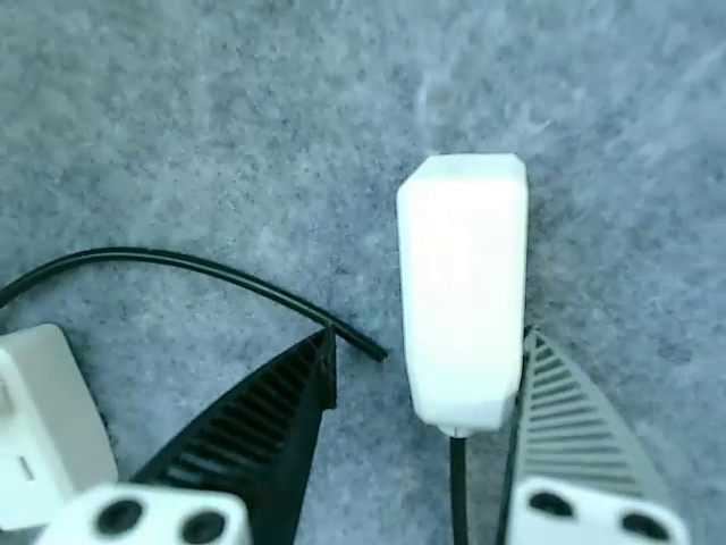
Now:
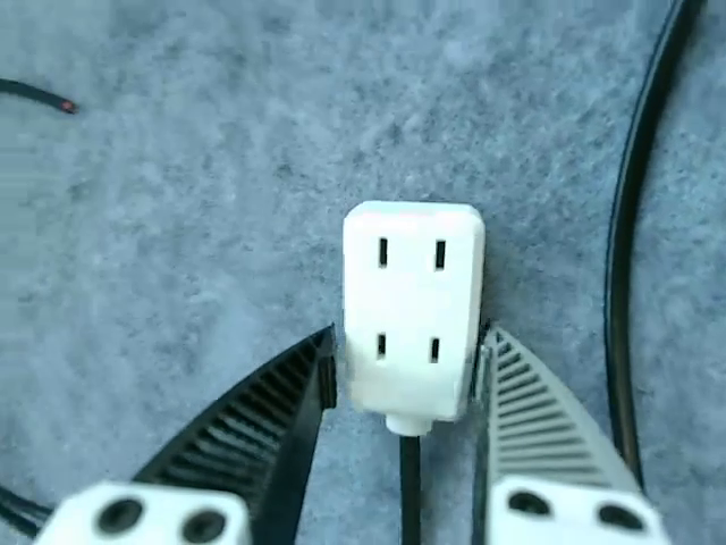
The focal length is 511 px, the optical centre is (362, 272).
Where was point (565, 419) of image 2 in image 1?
on the gripper
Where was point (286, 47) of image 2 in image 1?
[681, 375]
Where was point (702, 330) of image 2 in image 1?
out of view
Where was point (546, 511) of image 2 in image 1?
on the gripper
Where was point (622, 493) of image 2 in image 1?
on the gripper
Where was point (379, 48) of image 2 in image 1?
out of view
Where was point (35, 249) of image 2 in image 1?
hidden
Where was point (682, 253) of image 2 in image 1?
out of view
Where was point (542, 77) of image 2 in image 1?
out of view
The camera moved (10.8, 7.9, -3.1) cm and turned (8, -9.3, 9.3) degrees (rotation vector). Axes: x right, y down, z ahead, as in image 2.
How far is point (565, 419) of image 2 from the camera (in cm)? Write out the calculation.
In image 1: it moves with the camera, so can't triangulate
Depth ~ 9.2 cm
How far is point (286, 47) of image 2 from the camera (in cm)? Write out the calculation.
In image 1: (681, 375)
Lens distortion: small
Corrected for the turn = (681, 375) rotated by (-8, 9.3, -9.3) degrees = (847, 401)
Disparity in x = 847 - 286 = 561 px
Pixels from centre = 847 - 362 = 485 px
Depth = (focal length * move right - pixels from centre * move ahead) / disparity = (511 * 10.8 - 485 * (-3.1)) / 561 = (5518.8 - (-1503.5)) / 561 = 7022.3 / 561 = 12.5 cm
